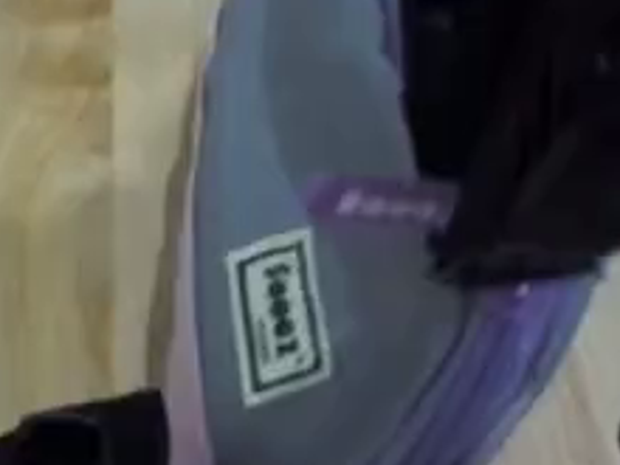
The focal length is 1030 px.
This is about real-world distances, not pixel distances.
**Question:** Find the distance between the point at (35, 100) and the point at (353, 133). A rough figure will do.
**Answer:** Roughly 14 centimeters.

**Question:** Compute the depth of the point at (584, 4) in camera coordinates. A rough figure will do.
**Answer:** Roughly 11 centimeters.

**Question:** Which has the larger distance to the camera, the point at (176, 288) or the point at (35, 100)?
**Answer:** The point at (35, 100).

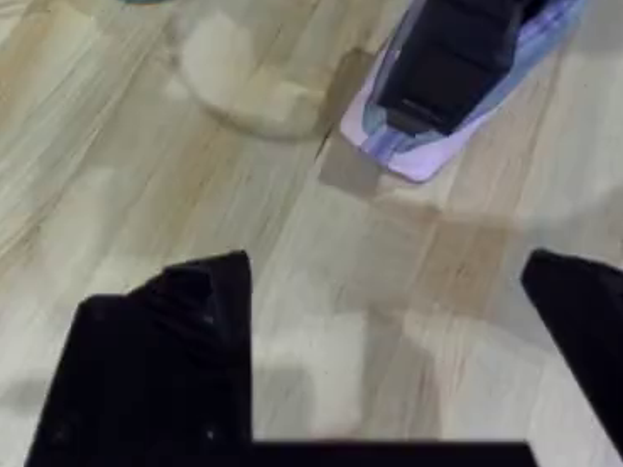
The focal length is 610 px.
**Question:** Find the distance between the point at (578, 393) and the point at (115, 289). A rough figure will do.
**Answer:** Roughly 29 centimeters.

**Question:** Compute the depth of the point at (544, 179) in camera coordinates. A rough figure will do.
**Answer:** Roughly 44 centimeters.

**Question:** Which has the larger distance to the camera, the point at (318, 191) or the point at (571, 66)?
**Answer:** The point at (571, 66).

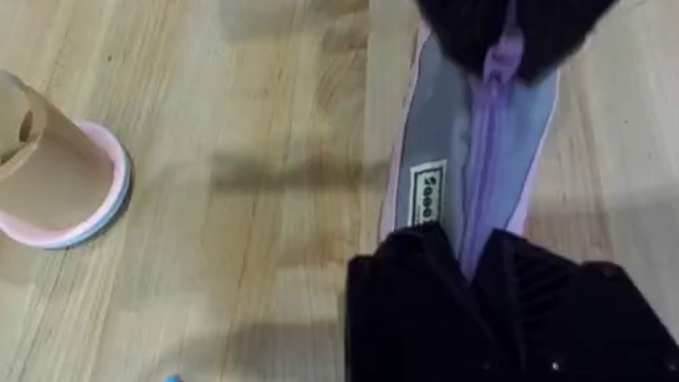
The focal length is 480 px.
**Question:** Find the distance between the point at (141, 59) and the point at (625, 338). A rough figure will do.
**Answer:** Roughly 32 centimeters.

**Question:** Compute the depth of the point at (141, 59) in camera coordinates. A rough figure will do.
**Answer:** Roughly 33 centimeters.

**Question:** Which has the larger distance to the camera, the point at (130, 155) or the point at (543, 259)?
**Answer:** The point at (130, 155).

